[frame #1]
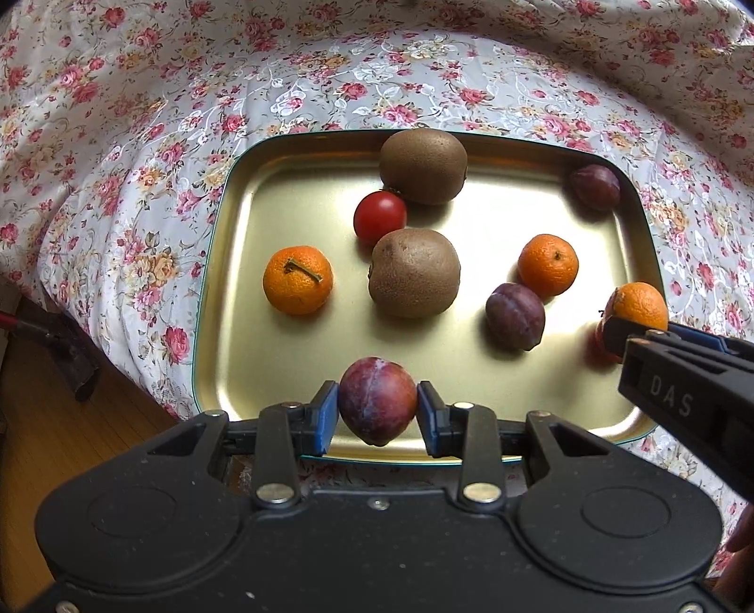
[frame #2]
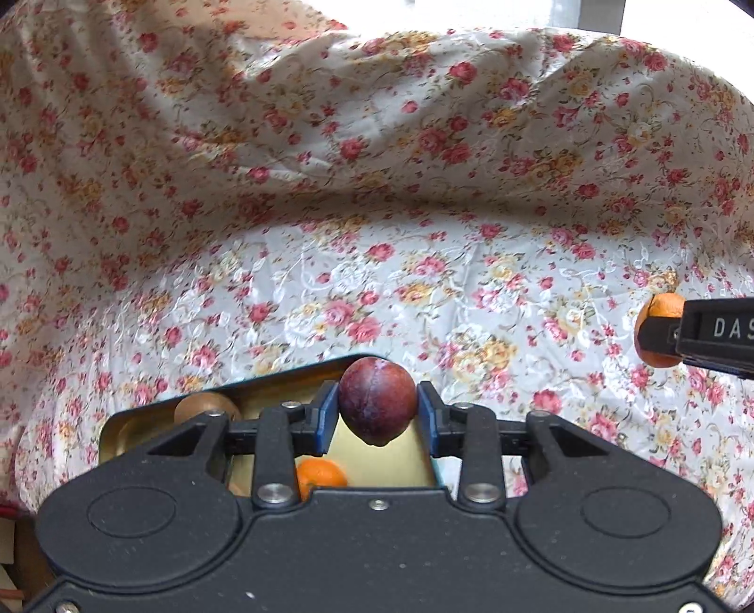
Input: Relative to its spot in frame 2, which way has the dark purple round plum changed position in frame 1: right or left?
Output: right
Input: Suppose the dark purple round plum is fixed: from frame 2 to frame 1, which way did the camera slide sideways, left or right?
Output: left
